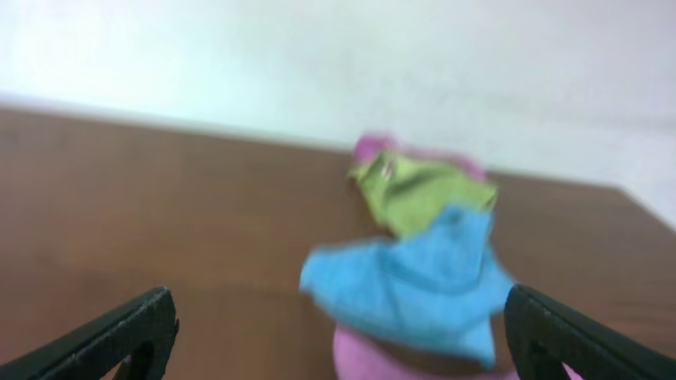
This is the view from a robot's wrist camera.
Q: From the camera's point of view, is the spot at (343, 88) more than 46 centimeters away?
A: Yep
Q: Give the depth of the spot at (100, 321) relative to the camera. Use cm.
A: 7.4 centimeters
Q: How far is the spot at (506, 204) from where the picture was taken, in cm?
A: 54.7 centimeters
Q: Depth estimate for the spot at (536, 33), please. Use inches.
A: 21.1 inches
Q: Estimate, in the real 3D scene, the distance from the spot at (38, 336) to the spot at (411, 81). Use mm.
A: 569 millimeters
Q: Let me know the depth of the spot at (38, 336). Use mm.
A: 271 millimeters
